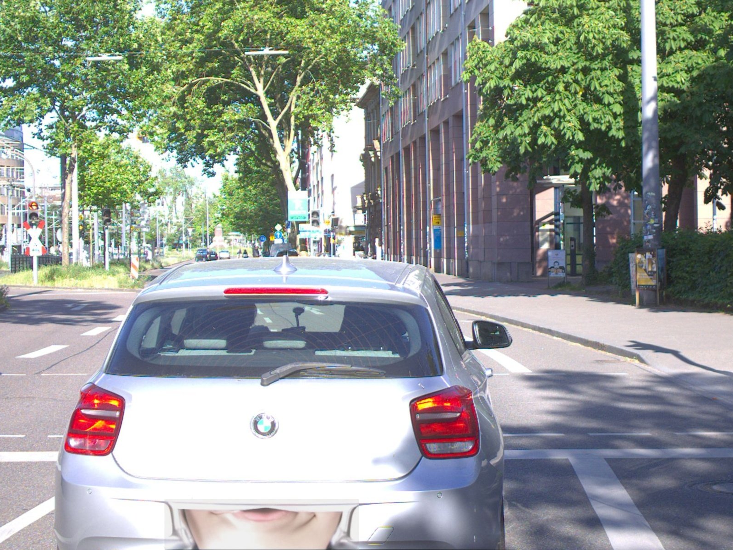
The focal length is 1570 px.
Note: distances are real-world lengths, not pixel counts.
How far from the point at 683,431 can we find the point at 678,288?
2193cm

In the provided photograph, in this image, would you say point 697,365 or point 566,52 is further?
point 566,52

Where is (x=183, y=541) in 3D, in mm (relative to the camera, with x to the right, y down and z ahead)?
(-703, 1019, 6052)

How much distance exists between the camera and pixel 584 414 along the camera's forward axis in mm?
14143

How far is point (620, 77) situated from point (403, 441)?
31178mm

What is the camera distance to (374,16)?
247 feet

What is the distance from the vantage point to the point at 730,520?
338 inches

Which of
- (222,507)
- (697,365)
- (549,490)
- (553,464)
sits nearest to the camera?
(222,507)

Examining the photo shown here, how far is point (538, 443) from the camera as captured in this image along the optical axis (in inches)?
469

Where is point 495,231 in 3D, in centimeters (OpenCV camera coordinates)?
(517, -175, 6273)

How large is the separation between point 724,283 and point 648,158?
6.99 metres

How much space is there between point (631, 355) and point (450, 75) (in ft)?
193

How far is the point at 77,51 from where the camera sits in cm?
6269

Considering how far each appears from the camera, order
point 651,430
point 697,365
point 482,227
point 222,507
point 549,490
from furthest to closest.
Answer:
point 482,227, point 697,365, point 651,430, point 549,490, point 222,507

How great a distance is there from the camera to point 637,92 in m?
36.3

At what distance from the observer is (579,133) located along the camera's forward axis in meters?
37.1

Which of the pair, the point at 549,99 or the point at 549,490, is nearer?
the point at 549,490

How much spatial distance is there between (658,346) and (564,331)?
17.8 feet

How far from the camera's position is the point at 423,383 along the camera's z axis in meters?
5.67

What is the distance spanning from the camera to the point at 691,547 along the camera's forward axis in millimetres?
7811

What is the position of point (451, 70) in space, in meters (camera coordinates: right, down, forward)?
(4.24, -10.04, 77.70)

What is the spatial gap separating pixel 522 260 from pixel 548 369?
130 feet
